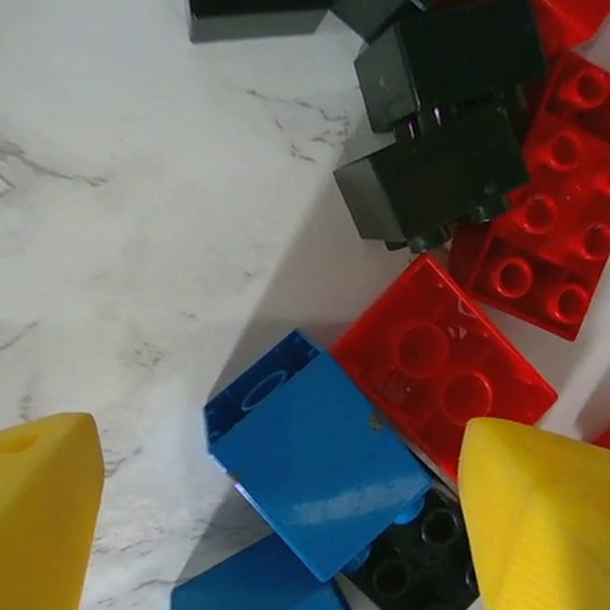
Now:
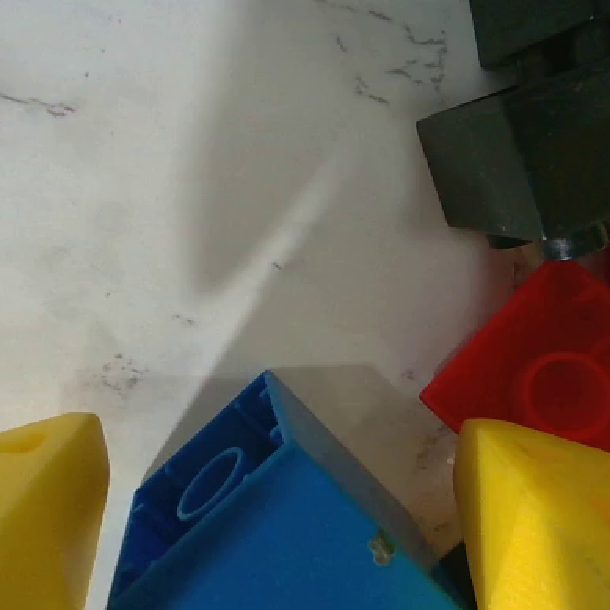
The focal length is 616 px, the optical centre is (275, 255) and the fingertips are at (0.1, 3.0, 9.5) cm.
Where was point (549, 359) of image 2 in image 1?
[416, 322]
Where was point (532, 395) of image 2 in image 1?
[400, 350]
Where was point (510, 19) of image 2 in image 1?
[382, 104]
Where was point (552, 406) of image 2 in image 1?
[411, 357]
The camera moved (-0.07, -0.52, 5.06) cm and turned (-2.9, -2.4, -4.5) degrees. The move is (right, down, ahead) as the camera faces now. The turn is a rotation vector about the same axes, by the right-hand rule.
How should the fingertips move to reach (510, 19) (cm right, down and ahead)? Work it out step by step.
Match in image 1: (382, 104)
Lens distortion: small
Without the rotation = (382, 104) rotated by (2.9, 2.4, 4.5) degrees = (423, 79)
Shift in x = 423 - 510 = -87 px
Pixels from centre = 423 - 275 = 148 px
Depth = (focal length * move right - pixels from centre * move ahead) / shift = (616 * (-0.07) - 148 * 5.06) / (-87) = (-43.12 - 748.88) / (-87) = -792 / (-87) = 9.1 cm
Right of the camera = (x - centre x) * depth / focal length = (510 - 275) * 9.1 / 616 = 3.5 cm
Down from the camera = (y - centre y) * depth / focal length = (19 - 255) * 9.1 / 616 = -3.5 cm
From the fingertips = (right, down, depth) - fingertips = (3.5, -3.5, 9.1) - (0.1, 3.0, 9.5) = (3.4, -6.5, -0.4) cm
Between the fingers? no
